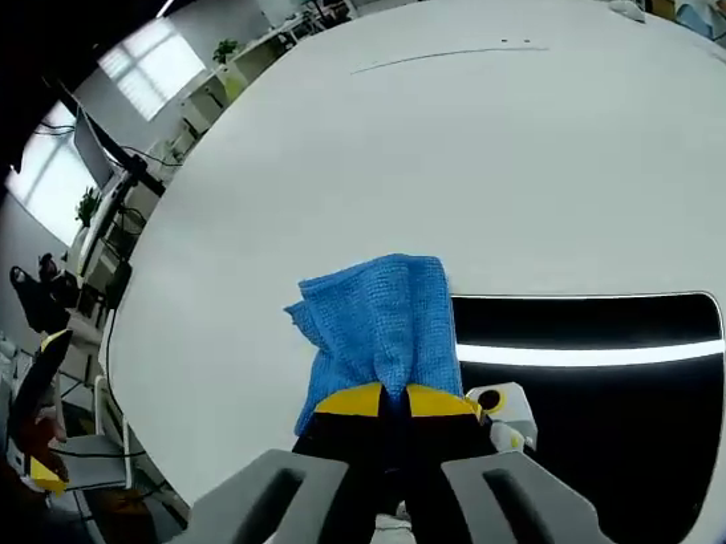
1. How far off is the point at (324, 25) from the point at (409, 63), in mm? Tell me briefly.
Roughly 3846 mm.
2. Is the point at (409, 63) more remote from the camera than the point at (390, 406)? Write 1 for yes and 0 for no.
1
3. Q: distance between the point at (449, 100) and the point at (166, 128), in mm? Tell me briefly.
About 5266 mm apart.
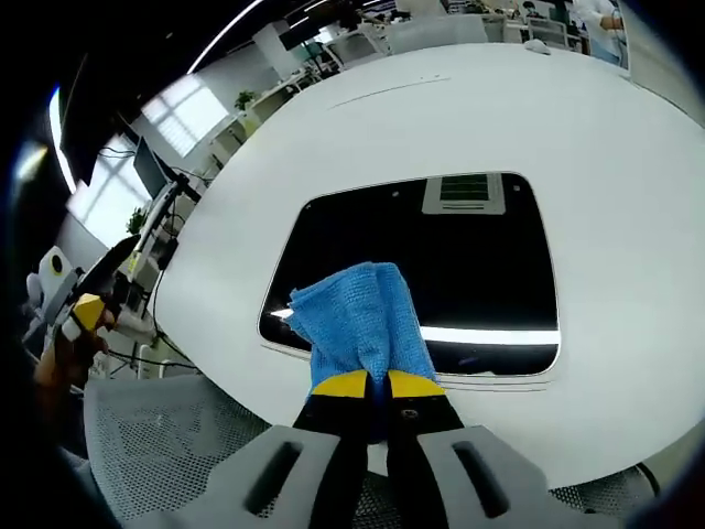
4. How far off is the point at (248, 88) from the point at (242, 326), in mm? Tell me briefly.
Roughly 6124 mm.
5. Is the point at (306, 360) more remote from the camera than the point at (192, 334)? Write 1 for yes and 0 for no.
0
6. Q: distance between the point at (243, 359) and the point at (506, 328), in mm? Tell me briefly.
About 216 mm apart.
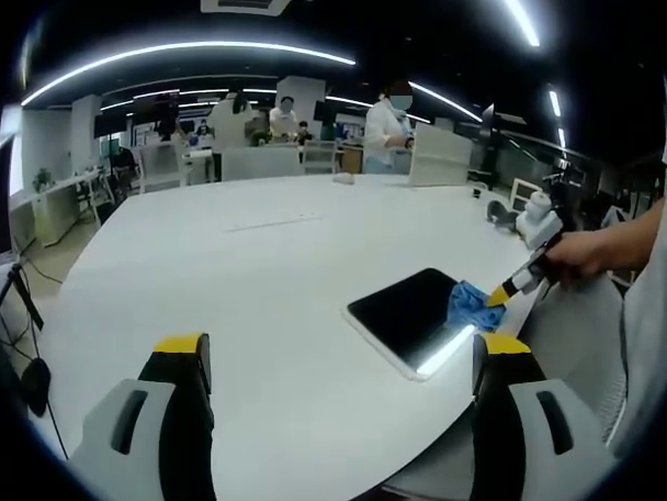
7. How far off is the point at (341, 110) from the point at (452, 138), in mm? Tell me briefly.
Roughly 4920 mm.
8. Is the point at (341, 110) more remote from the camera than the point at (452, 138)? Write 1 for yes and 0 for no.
1
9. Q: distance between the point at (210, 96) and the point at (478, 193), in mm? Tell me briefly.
About 5963 mm apart.
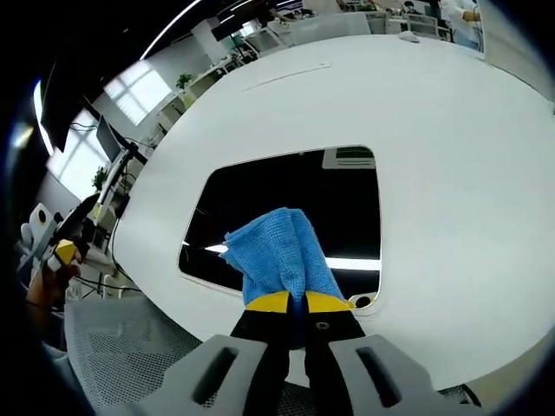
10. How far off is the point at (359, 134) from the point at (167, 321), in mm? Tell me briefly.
Roughly 341 mm.
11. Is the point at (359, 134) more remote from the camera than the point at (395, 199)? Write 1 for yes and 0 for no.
1
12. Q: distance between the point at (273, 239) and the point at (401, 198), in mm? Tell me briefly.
About 118 mm apart.
